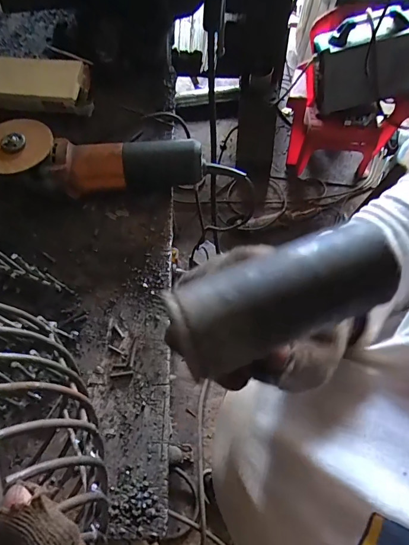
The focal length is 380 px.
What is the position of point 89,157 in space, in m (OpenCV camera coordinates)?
(-0.149, -0.149, 0.481)

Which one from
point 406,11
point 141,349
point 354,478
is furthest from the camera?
point 406,11

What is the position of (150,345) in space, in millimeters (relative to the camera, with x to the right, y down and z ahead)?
(-64, 85, 439)

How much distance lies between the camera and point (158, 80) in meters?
0.594

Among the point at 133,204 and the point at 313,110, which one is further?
the point at 313,110

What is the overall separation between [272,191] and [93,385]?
1317 millimetres

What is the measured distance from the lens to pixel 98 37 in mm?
597

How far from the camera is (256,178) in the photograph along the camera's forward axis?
4.940 ft

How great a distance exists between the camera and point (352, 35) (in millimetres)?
1312

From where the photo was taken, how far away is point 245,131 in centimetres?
147.9

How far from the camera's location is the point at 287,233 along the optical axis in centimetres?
145.5

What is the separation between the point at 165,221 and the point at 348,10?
1.231m

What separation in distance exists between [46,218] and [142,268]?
16.5cm

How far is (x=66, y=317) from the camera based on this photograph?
1.512ft

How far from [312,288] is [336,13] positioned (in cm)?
155.0

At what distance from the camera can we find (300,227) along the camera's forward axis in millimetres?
1479

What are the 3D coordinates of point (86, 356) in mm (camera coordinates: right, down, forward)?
(-139, 99, 439)

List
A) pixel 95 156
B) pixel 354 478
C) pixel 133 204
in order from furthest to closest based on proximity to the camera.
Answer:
pixel 133 204, pixel 95 156, pixel 354 478

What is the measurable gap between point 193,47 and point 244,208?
24.47 inches

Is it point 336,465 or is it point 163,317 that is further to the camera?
point 163,317

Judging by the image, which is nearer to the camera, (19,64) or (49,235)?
(49,235)

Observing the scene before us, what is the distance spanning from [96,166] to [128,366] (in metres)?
0.257

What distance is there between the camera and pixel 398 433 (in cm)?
21.8
